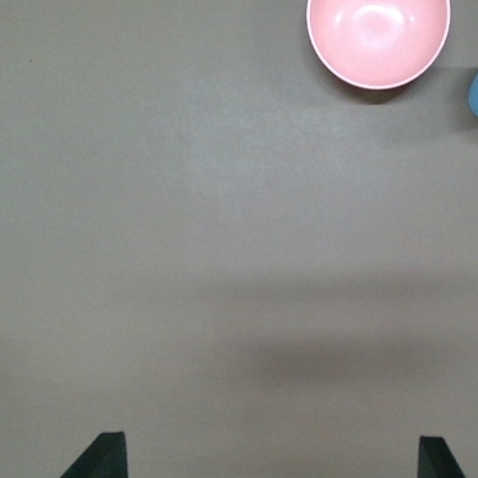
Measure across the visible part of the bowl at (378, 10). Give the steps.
True size ~ 13.5 cm
Edge pixels: (308, 23), (449, 23)
Size in pixels = 449 - 308 = 141 px
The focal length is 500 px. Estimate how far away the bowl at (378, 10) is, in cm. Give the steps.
Distance from the camera = focal length * true size / size in pixels = 500 * 13.5 / 141 = 47.9 cm
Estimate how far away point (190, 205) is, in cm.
54.3
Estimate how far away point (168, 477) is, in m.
0.589
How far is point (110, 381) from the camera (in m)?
0.572
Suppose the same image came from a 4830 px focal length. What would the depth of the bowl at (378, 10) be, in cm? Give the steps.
Distance from the camera = focal length * true size / size in pixels = 4830 * 13.5 / 141 = 462.4 cm
